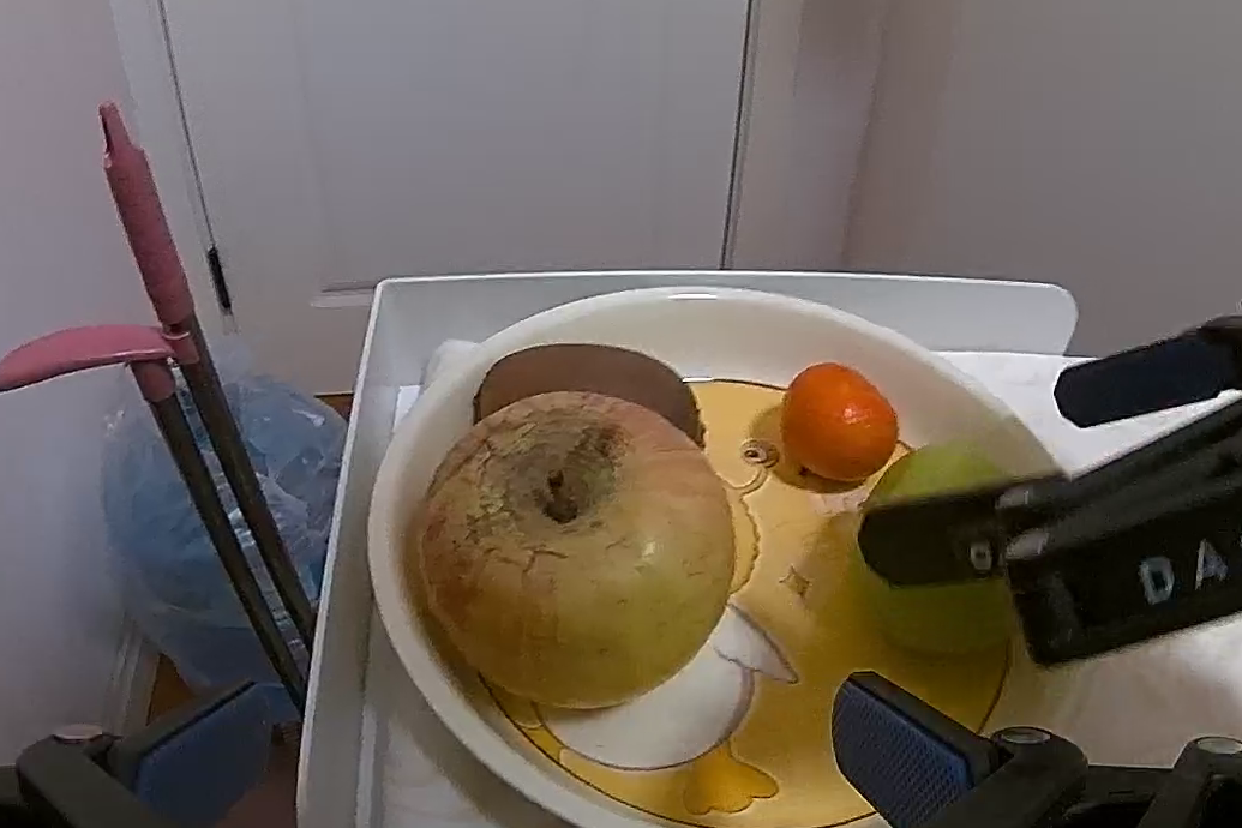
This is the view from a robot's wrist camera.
the white tray depth from viewpoint:
0.20 m.
the large yellowish apple est. width:
0.07 m.
which farther the white plate vs the large yellowish apple:
The white plate.
